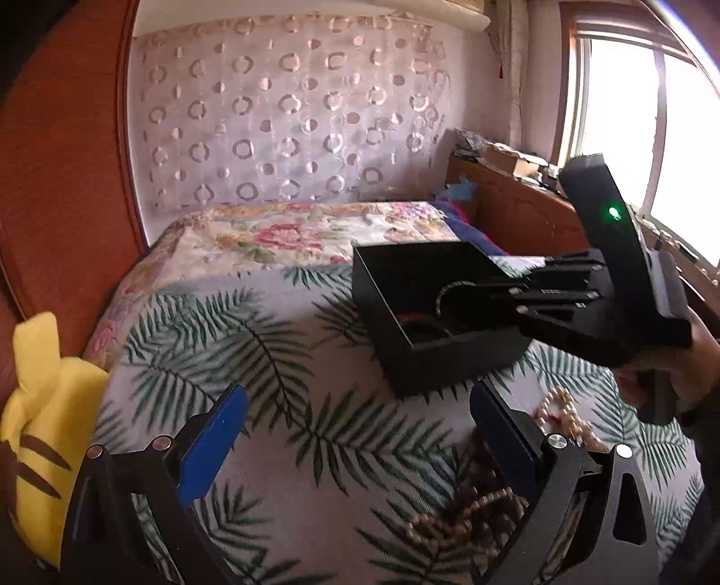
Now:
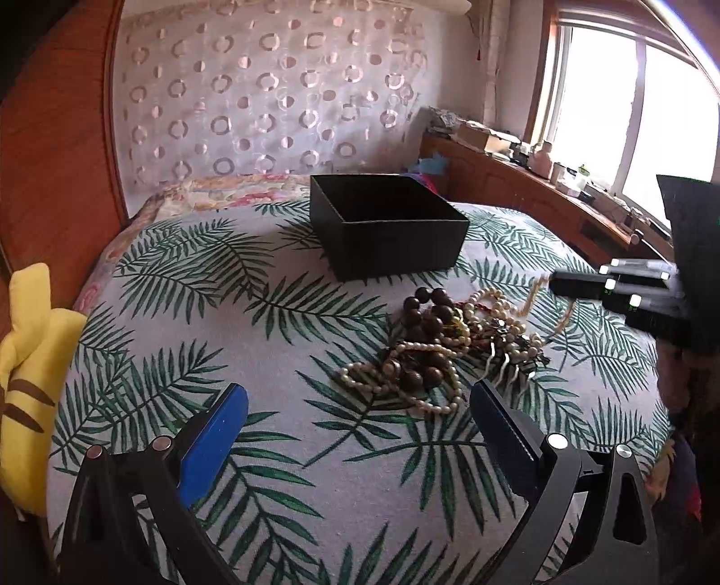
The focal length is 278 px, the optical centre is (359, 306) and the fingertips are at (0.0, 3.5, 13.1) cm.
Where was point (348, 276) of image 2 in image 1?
[408, 394]
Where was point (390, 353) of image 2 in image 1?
[462, 511]
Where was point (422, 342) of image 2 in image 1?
[494, 489]
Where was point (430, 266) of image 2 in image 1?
[496, 365]
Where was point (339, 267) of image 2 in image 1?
[393, 377]
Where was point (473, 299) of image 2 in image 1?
[543, 410]
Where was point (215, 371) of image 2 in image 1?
[259, 524]
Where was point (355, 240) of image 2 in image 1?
[420, 361]
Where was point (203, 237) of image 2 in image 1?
[223, 318]
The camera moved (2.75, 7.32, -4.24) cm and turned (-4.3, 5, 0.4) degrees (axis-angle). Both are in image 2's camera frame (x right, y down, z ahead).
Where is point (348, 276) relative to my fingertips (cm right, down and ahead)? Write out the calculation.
Match in image 1: (408, 394)
Lens distortion: small
With the camera's turn undone = (408, 394) rotated by (4.3, -5, -0.4) degrees = (383, 370)
Disparity in y = 370 - 276 = 94 px
Pixels from centre = 370 - 306 = 64 px
Depth = (focal length * move down - pixels from centre * move ahead) / disparity = (278 * 7.32 - 64 * (-4.24)) / 94 = (2034.96 - (-271.36)) / 94 = 2306.32 / 94 = 24.5 cm
Right of the camera = (x - centre x) * depth / focal length = (348 - 359) * 24.5 / 278 = -1.0 cm
Down from the camera = (y - centre y) * depth / focal length = (276 - 306) * 24.5 / 278 = -2.6 cm
From the fingertips = (right, down, depth) - fingertips = (-1.0, -2.6, 24.5) - (0.0, 3.5, 13.1) = (-1.0, -6.1, 11.4) cm
Would the fingertips close on that exact spot? no
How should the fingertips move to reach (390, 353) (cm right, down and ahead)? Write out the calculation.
Match in image 1: (462, 511)
Lens distortion: too large to triangulate
Depth by eye ≈ 16.7 cm
Right of the camera = (x - centre x) * depth / focal length = (390 - 359) * 16.7 / 278 = 1.9 cm
Down from the camera = (y - centre y) * depth / focal length = (353 - 306) * 16.7 / 278 = 2.8 cm
From the fingertips = (right, down, depth) - fingertips = (1.9, 2.8, 16.7) - (0.0, 3.5, 13.1) = (1.9, -0.7, 3.6) cm
Would the fingertips close on that exact spot? no
